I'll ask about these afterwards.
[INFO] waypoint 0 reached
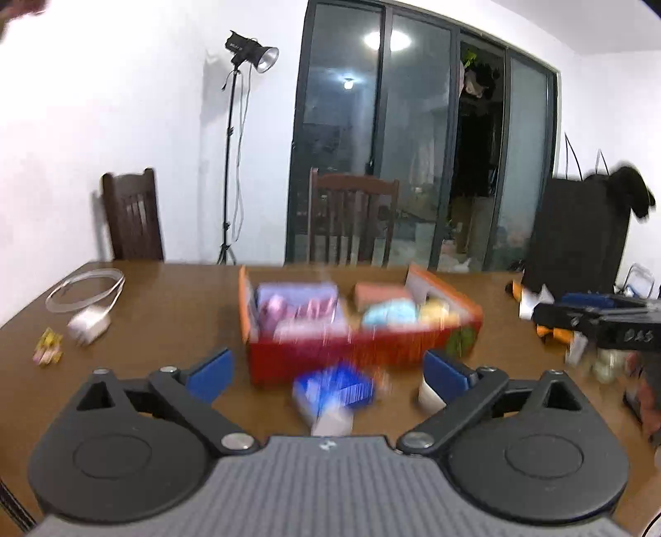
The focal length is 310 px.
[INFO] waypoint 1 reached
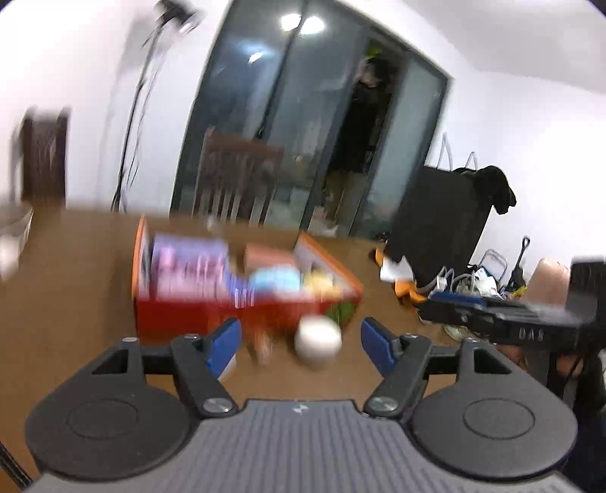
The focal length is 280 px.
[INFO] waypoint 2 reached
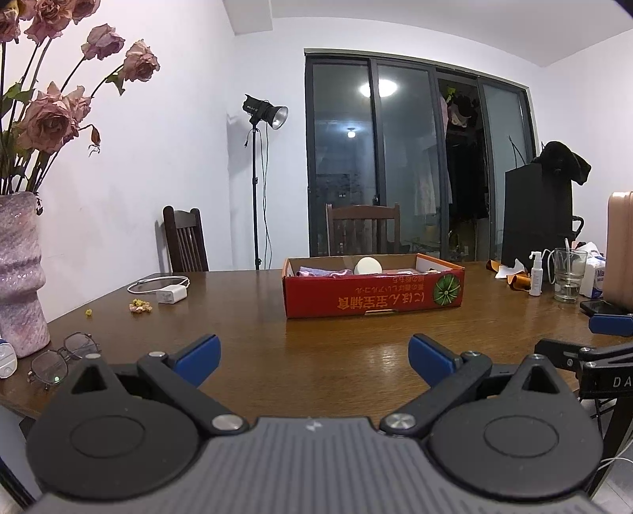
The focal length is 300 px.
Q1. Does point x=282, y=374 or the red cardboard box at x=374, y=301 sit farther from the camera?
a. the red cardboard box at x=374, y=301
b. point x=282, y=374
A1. a. the red cardboard box at x=374, y=301

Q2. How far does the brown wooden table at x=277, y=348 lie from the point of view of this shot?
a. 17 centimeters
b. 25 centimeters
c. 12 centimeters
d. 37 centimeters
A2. d. 37 centimeters

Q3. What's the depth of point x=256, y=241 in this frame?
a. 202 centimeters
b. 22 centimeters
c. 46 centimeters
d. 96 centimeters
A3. a. 202 centimeters

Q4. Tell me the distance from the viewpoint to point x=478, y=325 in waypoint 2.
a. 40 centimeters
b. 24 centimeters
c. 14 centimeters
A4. a. 40 centimeters

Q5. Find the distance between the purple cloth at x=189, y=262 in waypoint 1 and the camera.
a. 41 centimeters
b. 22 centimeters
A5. a. 41 centimeters

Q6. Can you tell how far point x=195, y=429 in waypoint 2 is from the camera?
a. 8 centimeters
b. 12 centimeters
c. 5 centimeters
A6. c. 5 centimeters

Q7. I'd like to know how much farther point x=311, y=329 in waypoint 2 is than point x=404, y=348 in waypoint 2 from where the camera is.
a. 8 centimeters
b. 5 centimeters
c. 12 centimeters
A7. a. 8 centimeters

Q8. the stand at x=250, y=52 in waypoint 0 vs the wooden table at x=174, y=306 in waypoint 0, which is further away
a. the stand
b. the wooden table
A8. a. the stand

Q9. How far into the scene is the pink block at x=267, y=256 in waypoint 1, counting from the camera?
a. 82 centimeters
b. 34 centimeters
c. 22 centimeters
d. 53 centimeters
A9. d. 53 centimeters

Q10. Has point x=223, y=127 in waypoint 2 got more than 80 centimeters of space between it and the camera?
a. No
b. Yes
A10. b. Yes

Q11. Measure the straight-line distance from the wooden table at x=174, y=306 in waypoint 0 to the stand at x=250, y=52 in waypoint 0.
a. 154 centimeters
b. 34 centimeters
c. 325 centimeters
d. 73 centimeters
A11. a. 154 centimeters

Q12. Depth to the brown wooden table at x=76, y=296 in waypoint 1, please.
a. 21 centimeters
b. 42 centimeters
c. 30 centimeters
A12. c. 30 centimeters

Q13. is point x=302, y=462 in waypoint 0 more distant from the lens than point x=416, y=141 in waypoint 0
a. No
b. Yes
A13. a. No

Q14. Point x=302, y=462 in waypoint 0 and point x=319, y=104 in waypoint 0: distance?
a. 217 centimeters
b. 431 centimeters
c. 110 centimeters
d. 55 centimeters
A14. a. 217 centimeters

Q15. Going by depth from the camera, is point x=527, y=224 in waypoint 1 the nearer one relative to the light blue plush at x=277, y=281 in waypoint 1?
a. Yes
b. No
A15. b. No

